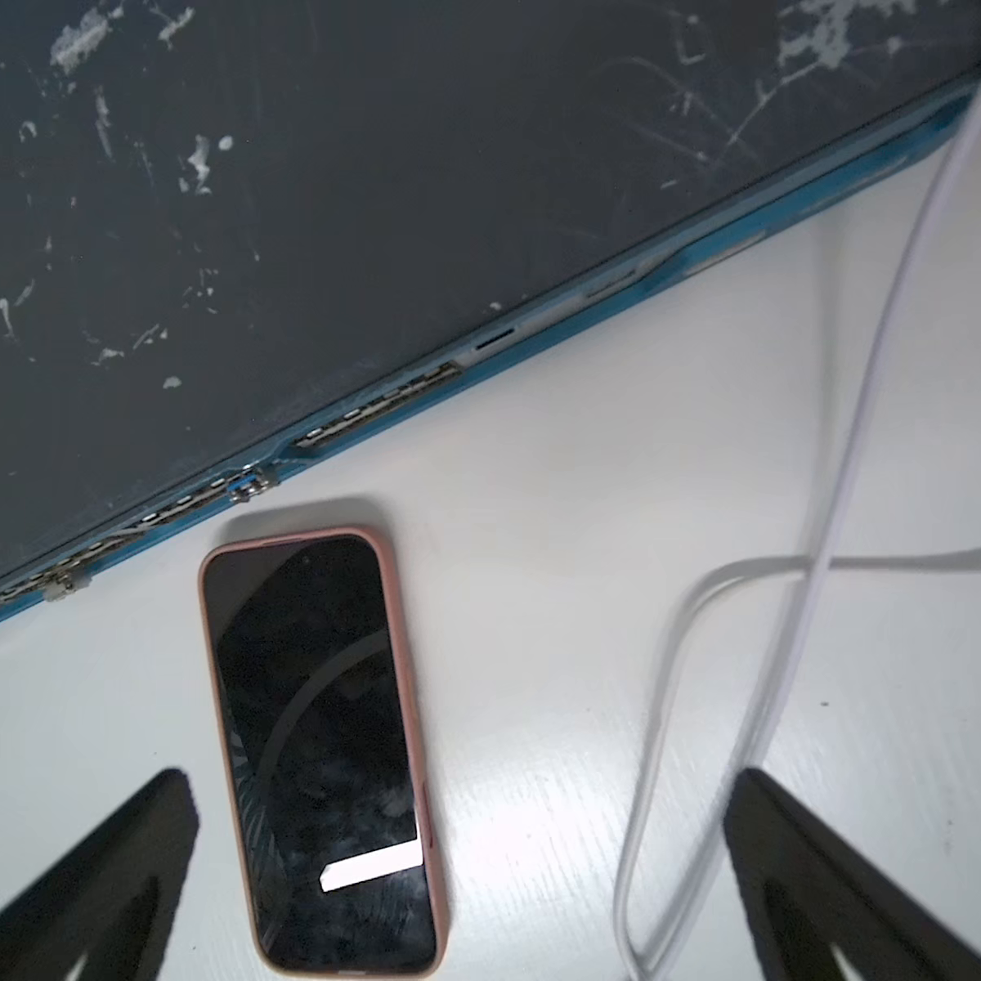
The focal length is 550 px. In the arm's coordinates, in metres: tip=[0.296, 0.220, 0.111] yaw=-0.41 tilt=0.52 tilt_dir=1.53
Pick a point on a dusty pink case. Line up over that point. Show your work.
Dusty pink case: pixel (321, 746)
Going straight down, the gripper lands at: (518, 645)
Error right in the picture ≈ -0.070 m
Error up in the picture ≈ -0.037 m
Picture right, in the arm's axes = (cos(yaw), sin(yaw)) = (cos(-0.41), sin(-0.41)) = (0.917, -0.399)
Picture up, in the arm's axes = (-sin(yaw), cos(yaw)) = (0.399, 0.917)
Move = error right × picture right + error up × picture up = -0.070 × (0.917, -0.399) + (-0.037) × (0.399, 0.917) = (-0.079, -0.006) m
New position = tip + move = (0.296, 0.220) + (-0.079, -0.006) = (0.217, 0.214) m
Distance to move = √((-0.079)² + (-0.006)²) = 0.079 m
Lined up before moving (within 0.02 m)? 0.079 ≥ 0.02, so no
